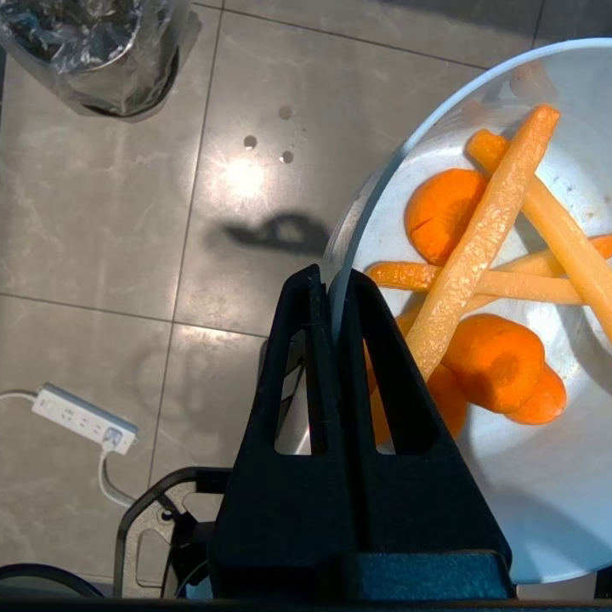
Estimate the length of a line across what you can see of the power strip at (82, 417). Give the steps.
Actual size ≈ 21.0 cm
Opposite edges: (37, 395), (133, 442)
Size in pixels = √((133 − 37)² + (442 − 395)²) = 107 px
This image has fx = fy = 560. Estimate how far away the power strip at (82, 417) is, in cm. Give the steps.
Distance from the camera = focal length × actual size ÷ size in pixels = 560 × 21.0 ÷ 107 = 109.9 cm
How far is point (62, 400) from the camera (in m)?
1.09
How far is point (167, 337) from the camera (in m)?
1.11
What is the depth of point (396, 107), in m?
1.05
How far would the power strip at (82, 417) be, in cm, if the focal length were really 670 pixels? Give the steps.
Distance from the camera = focal length × actual size ÷ size in pixels = 670 × 21.0 ÷ 107 = 131.5 cm
